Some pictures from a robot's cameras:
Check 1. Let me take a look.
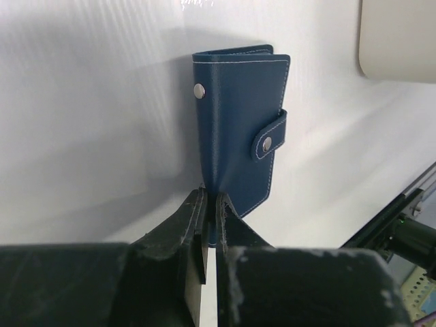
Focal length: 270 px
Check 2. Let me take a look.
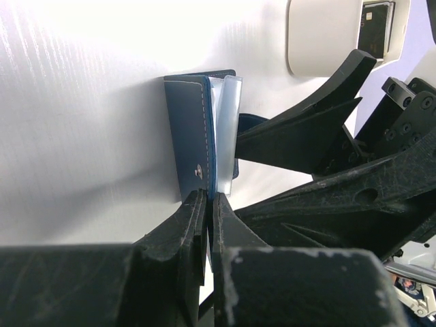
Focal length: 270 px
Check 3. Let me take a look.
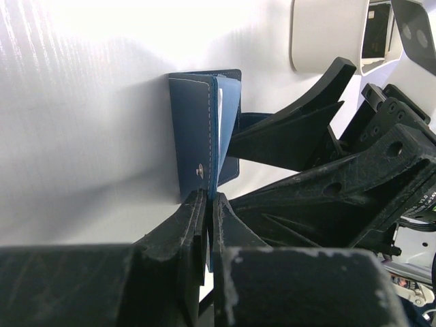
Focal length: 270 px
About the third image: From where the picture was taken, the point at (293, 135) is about 22.3 cm away.
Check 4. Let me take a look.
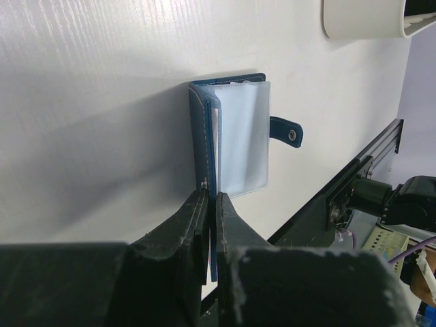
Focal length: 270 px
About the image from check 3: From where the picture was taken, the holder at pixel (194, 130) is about 17.2 cm away.
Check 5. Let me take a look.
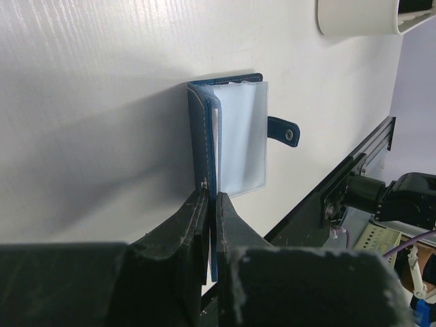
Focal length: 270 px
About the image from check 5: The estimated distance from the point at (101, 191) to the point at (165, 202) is 5.2 cm.
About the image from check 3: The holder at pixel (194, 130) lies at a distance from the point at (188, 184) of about 4.9 cm.
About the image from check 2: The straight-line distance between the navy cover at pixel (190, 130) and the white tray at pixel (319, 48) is 20.1 cm.
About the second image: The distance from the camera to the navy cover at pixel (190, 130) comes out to 17.3 cm.
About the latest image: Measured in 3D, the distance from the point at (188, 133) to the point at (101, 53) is 7.9 cm.
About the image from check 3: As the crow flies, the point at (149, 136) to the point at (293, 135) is 11.7 cm.
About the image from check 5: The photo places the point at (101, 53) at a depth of 14.2 cm.
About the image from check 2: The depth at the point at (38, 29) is 12.6 cm.
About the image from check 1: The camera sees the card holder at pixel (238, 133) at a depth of 14.9 cm.
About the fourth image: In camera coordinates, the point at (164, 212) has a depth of 20.4 cm.
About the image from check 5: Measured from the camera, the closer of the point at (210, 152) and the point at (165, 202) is the point at (210, 152).
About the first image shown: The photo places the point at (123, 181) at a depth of 14.7 cm.
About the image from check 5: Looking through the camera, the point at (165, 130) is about 18.5 cm away.
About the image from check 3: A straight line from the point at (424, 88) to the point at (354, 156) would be 7.0 cm long.
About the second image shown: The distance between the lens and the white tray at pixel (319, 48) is 28.8 cm.
